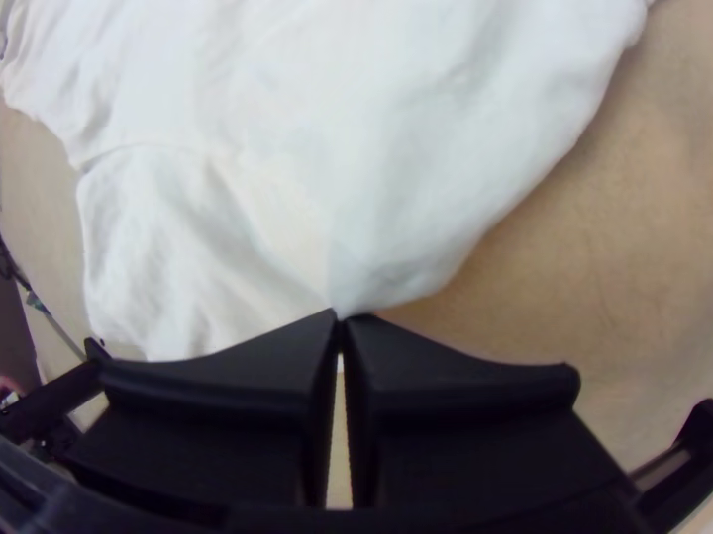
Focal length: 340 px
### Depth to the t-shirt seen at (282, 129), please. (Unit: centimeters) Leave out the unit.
10.7

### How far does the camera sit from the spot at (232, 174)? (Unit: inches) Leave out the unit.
4.6

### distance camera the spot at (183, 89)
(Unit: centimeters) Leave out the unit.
11.3

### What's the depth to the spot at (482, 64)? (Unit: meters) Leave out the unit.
0.080

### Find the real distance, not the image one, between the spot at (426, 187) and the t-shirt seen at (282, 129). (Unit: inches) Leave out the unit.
2.1

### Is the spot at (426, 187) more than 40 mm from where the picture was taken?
yes

